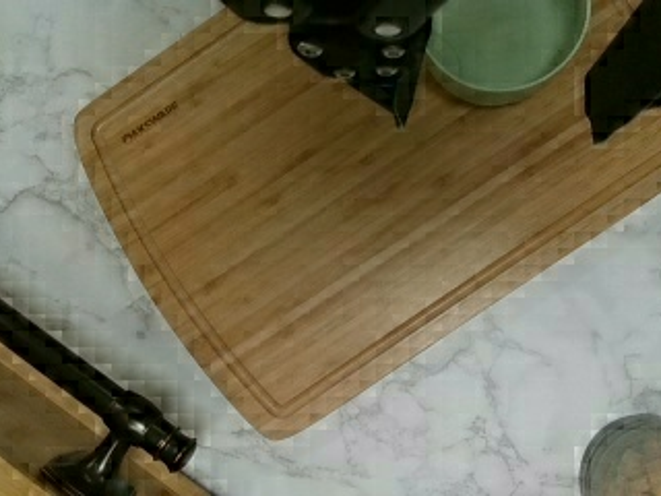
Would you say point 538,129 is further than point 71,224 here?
No

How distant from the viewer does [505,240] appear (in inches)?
18.13

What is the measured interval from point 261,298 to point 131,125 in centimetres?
16.7

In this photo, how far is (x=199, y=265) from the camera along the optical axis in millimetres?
485

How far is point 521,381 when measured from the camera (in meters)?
0.46

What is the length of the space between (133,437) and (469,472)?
23.7cm

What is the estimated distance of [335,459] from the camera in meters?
0.48

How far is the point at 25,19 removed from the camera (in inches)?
20.62

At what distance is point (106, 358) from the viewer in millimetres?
507

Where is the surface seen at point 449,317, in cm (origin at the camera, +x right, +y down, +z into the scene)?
(8.7, 5.1, 46.2)

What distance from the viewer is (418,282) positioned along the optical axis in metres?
0.47

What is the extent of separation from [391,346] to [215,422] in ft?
0.48

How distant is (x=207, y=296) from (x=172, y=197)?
0.262 feet

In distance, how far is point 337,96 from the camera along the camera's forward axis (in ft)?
1.57

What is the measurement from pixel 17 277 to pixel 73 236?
5.4 cm

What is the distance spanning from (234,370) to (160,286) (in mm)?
84

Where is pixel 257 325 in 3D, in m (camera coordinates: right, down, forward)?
(-0.054, 0.057, 0.477)

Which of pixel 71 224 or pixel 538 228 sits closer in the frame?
pixel 538 228

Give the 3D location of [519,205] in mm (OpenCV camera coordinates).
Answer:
(139, -31, 460)

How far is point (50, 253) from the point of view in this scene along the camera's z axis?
51.7 cm
